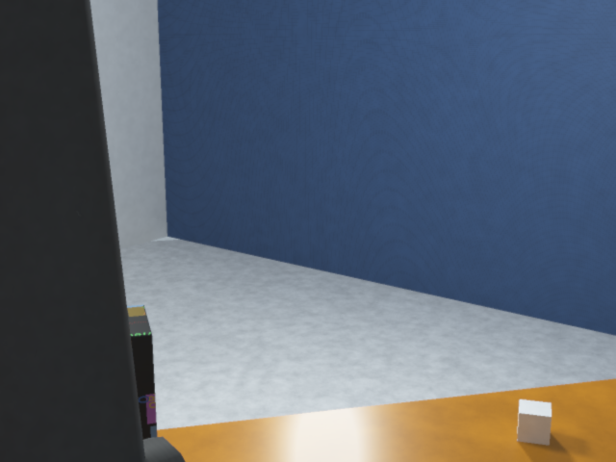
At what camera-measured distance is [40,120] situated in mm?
311

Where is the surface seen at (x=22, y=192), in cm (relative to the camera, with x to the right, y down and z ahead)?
(-11.3, -1.5, 31.1)

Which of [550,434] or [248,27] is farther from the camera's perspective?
[248,27]

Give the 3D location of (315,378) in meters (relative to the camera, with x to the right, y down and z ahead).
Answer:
(0.028, 0.582, 3.100)

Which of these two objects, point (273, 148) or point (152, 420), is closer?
point (152, 420)

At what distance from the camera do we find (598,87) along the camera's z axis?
11.108ft

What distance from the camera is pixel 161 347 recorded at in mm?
3402

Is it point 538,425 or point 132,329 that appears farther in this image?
point 538,425

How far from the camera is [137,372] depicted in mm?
559

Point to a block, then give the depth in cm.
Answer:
[534, 422], 79.9 cm

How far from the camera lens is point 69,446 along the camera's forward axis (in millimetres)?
324

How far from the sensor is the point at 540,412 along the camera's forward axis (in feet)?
2.632

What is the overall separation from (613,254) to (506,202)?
1.769ft

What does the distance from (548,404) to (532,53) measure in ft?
9.778

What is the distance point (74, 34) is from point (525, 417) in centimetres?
63.3

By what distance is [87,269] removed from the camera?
32.6 cm

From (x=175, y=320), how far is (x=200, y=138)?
1540 millimetres

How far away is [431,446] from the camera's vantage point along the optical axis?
0.799 m
